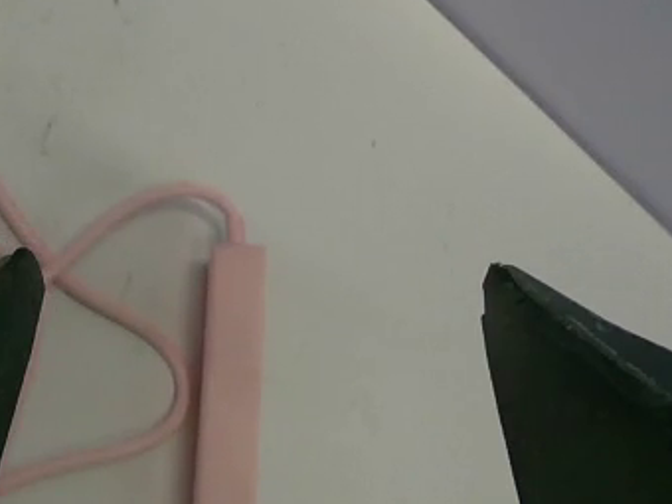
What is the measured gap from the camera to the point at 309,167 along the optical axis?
0.48 metres

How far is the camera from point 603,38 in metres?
0.58

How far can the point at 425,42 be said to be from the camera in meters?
0.58

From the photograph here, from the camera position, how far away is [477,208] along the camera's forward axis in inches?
23.07

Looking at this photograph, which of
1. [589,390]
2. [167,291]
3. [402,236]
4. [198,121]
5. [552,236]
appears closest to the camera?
[589,390]

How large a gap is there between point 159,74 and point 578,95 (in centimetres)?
38.0

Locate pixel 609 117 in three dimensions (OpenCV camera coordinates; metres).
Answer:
(0.232, -0.115, 0.662)

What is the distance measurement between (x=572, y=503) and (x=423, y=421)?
0.41 metres

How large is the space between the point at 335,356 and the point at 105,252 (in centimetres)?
15.7

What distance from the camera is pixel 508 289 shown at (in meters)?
0.14

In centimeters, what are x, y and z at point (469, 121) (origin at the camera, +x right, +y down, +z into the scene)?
(10.3, -10.1, 59.9)

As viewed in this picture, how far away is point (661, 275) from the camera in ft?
2.48

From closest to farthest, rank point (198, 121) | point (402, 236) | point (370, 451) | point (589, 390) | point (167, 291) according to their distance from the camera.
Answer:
1. point (589, 390)
2. point (167, 291)
3. point (198, 121)
4. point (370, 451)
5. point (402, 236)

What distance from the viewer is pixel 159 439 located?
15.18 inches

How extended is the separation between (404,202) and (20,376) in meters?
0.41

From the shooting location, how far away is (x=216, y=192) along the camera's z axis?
42.8cm

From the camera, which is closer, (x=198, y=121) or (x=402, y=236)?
(x=198, y=121)

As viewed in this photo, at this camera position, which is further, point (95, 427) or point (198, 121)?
point (198, 121)

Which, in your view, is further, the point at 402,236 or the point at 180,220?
the point at 402,236

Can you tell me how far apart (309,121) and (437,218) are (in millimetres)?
126

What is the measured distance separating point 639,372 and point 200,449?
1.096 ft

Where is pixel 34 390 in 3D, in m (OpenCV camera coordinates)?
(-0.137, 0.063, 0.349)

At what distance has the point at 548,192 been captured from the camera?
0.66 meters
